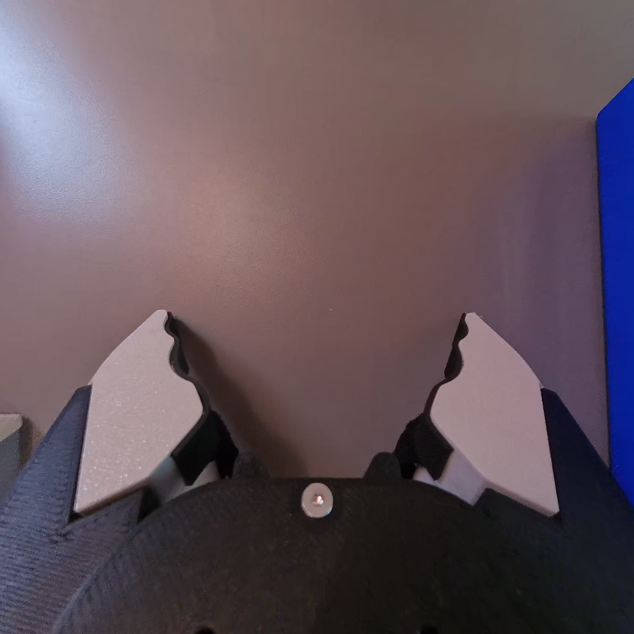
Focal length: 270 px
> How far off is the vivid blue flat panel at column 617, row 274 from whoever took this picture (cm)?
about 13.0 cm
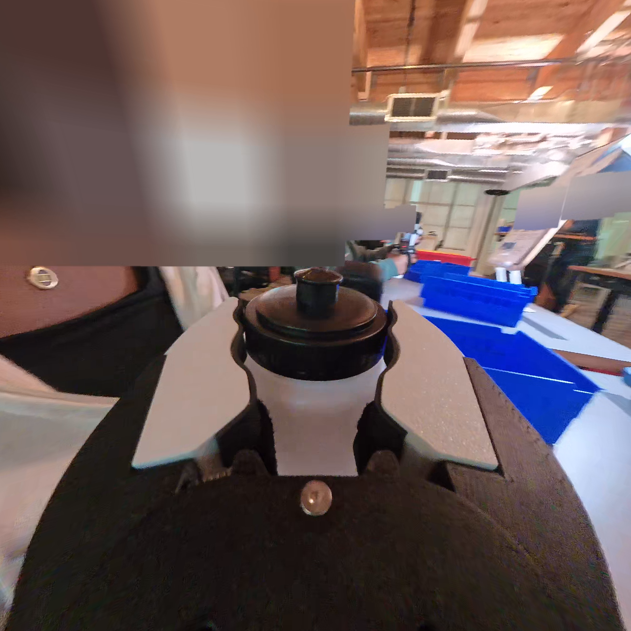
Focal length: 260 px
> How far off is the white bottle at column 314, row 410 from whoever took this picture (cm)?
about 35.2 cm
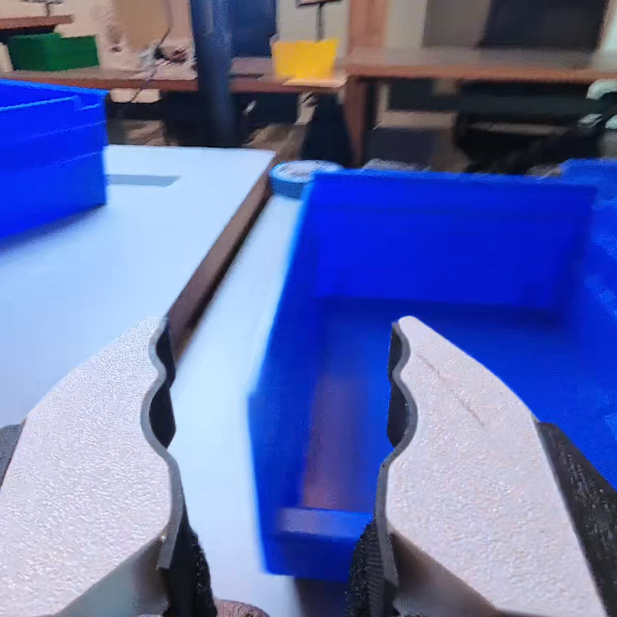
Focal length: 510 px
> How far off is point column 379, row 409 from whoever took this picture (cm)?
about 31.3 cm
